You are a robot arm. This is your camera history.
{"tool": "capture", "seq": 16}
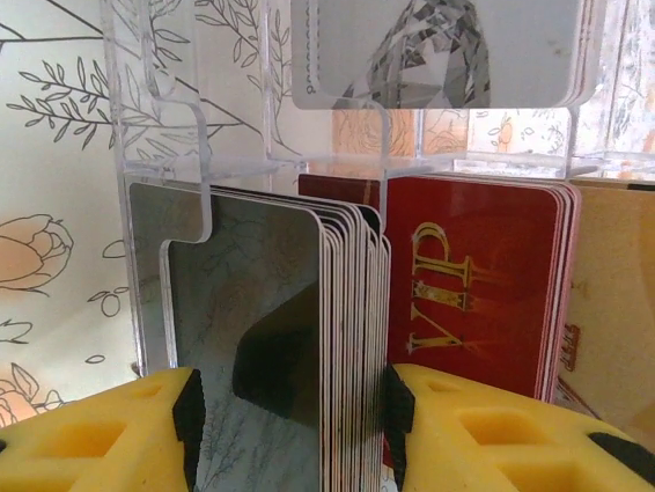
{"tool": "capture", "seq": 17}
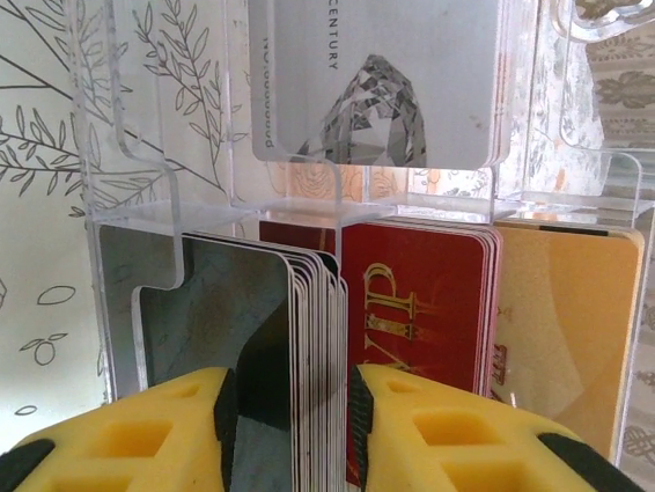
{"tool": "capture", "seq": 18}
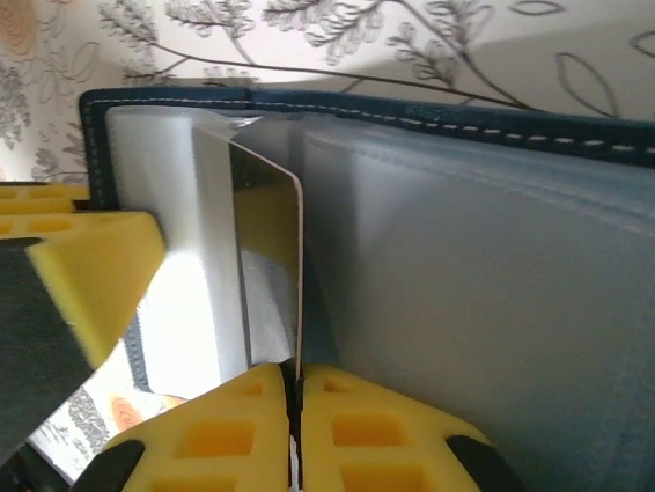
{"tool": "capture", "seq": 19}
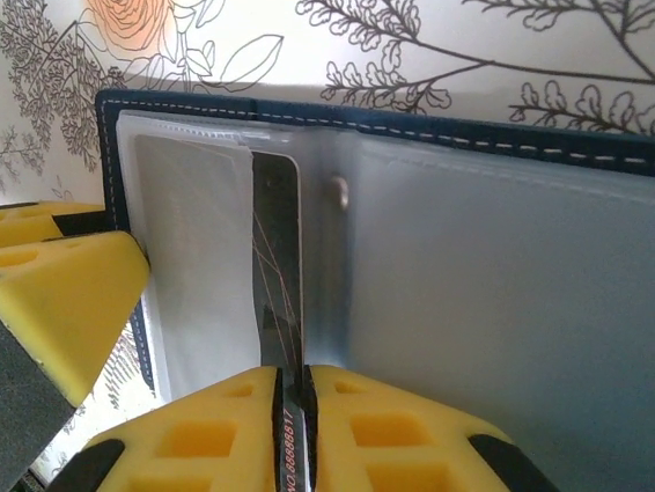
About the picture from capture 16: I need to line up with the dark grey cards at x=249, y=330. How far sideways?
Left by 0.3 in.
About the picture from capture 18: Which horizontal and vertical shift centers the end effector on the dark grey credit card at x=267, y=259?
Left by 0.2 in and up by 0.7 in.
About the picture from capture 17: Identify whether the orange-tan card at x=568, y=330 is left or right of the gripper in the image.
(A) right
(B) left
(A) right
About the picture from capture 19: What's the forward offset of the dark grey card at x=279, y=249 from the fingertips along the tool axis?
0.4 in.
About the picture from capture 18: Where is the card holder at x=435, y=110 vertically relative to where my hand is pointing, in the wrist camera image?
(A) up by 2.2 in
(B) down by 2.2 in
(A) up by 2.2 in
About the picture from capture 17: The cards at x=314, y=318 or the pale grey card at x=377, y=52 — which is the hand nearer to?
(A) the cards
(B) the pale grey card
(A) the cards
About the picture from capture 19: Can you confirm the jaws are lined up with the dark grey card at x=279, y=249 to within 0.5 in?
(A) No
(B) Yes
(A) No
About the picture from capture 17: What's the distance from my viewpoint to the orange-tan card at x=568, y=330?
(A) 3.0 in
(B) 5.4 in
(B) 5.4 in
